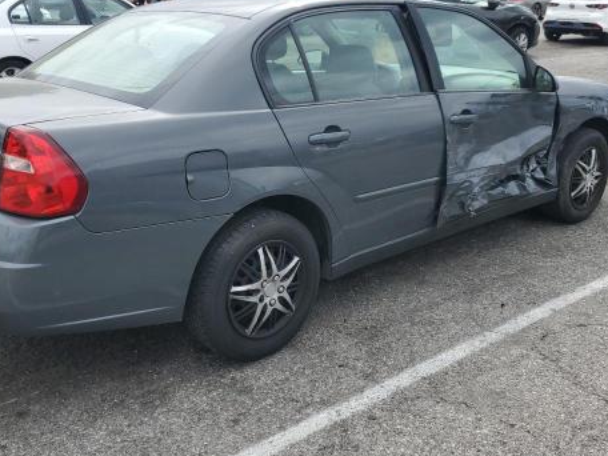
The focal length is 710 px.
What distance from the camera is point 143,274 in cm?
271

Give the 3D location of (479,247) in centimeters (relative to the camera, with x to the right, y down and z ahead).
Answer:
(113, 12, 464)

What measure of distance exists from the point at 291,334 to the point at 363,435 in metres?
0.70

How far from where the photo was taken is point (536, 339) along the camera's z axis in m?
3.49

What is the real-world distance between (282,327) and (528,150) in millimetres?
2097

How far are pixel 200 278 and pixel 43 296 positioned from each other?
643 mm

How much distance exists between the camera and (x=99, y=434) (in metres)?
2.67

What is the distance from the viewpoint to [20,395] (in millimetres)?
2887

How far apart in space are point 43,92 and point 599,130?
379cm

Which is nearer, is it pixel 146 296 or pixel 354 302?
pixel 146 296

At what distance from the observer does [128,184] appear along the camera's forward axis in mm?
2589

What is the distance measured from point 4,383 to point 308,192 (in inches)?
60.5

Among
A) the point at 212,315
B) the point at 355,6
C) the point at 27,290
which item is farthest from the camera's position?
the point at 355,6

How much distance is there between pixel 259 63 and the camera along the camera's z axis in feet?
10.2

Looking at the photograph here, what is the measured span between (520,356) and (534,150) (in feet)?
5.30

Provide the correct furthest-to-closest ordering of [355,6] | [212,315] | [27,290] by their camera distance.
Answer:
[355,6] → [212,315] → [27,290]

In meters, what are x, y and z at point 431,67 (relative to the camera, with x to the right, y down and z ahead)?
(0.68, -0.87, 3.82)

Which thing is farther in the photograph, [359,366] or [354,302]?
[354,302]

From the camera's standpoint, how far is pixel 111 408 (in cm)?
283

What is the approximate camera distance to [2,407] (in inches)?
110

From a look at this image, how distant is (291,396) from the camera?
9.71ft

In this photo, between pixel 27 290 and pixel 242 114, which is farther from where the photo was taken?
pixel 242 114

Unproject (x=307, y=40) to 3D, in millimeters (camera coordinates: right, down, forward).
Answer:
(16, -887, 3321)
